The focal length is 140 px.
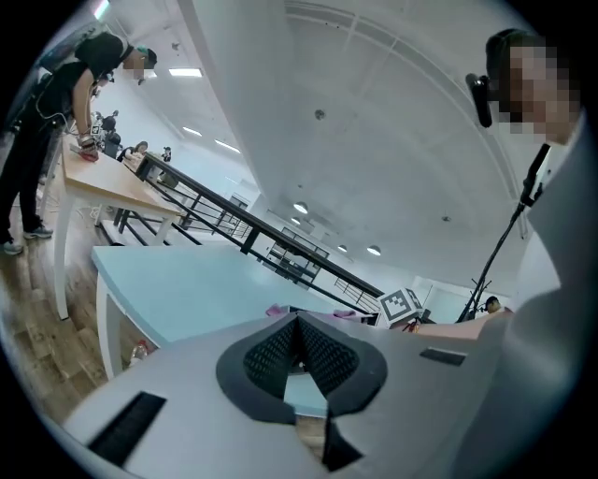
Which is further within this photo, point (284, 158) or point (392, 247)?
point (392, 247)

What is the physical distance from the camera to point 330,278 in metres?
8.33

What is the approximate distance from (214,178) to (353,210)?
219.55 inches

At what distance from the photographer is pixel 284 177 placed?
4932 mm

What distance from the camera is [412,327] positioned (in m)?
0.21

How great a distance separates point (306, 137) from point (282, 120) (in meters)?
0.73

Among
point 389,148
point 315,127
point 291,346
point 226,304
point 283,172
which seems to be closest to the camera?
point 291,346

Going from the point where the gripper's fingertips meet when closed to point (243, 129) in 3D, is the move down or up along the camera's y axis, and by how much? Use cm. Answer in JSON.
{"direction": "up", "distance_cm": 209.1}

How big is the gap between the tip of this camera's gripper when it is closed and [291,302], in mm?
562

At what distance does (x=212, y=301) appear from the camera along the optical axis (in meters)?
0.30

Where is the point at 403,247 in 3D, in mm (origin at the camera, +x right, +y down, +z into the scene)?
(3744, 273, 4395)

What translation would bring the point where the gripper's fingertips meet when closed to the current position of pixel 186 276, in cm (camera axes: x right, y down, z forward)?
(-31.3, 4.6, 20.8)

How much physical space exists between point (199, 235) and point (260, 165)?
2.43 meters

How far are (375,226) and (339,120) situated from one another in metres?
3.52

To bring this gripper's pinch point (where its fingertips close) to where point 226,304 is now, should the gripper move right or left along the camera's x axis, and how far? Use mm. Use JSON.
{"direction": "left", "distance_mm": 200}

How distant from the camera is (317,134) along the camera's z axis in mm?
2769

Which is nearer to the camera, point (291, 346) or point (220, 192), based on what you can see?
point (291, 346)

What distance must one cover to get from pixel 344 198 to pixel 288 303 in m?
4.35

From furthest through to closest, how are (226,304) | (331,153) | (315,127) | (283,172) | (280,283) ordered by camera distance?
(283,172), (331,153), (315,127), (280,283), (226,304)

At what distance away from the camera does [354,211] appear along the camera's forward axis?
15.073ft

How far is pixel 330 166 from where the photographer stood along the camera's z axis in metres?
3.50

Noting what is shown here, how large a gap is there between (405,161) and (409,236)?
2.52m

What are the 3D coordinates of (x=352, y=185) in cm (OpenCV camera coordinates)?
(149.5, -150.6, 363.9)

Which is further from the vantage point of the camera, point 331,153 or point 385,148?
point 331,153

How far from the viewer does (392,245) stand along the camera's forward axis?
4.71 m

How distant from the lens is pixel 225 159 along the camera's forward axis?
17.375 feet

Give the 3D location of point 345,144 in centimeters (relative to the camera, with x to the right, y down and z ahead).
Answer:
(102.2, -210.3, 268.4)
